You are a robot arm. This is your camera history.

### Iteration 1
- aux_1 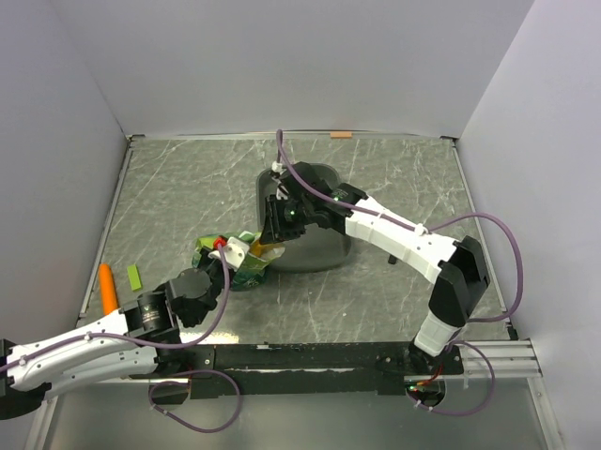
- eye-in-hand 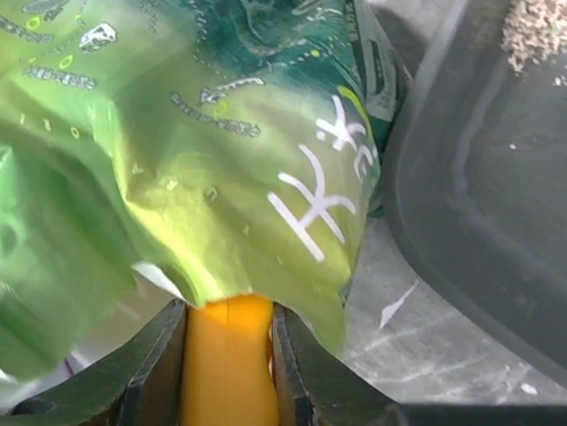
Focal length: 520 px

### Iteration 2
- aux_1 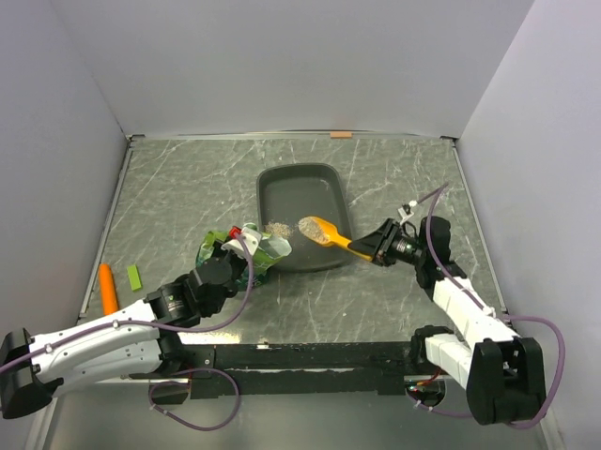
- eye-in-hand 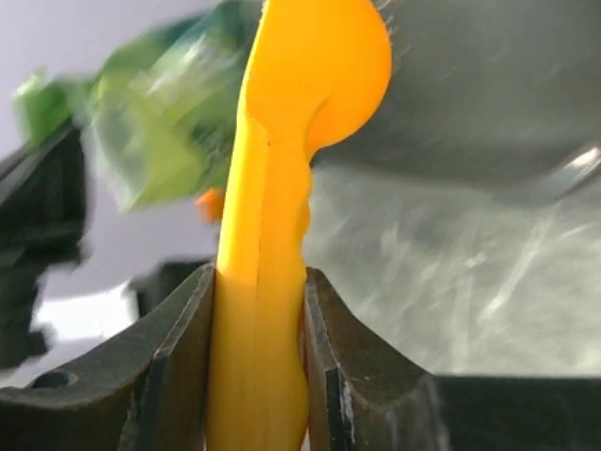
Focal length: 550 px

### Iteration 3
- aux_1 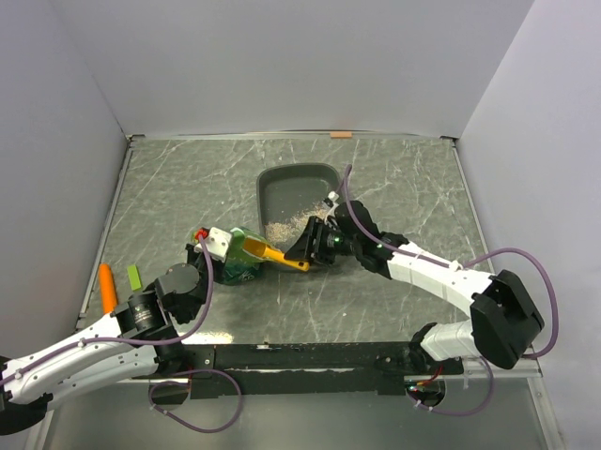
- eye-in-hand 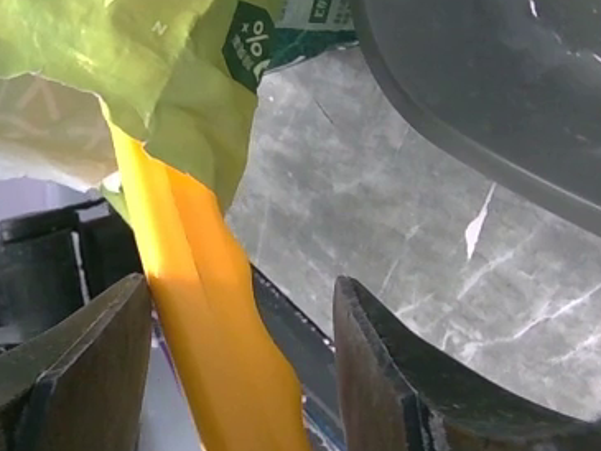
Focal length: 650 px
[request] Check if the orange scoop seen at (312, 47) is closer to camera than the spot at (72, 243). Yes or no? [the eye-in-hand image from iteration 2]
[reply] Yes
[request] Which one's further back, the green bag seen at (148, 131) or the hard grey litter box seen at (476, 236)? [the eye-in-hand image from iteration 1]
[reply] The hard grey litter box is more distant.
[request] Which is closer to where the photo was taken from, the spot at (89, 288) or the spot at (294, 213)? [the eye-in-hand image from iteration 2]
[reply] The spot at (294, 213) is the nearer one.
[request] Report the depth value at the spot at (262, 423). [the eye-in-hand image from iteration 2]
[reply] Its depth is about 11.1 centimetres.
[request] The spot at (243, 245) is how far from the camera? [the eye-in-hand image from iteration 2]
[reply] Its depth is about 13.1 centimetres.
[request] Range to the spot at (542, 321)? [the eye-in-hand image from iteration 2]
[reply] About 25.6 centimetres from the camera.
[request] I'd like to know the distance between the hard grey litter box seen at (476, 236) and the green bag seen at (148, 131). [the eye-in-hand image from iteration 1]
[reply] roughly 19.0 centimetres
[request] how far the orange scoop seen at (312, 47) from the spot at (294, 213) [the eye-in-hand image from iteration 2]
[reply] Looks like 5.5 centimetres.
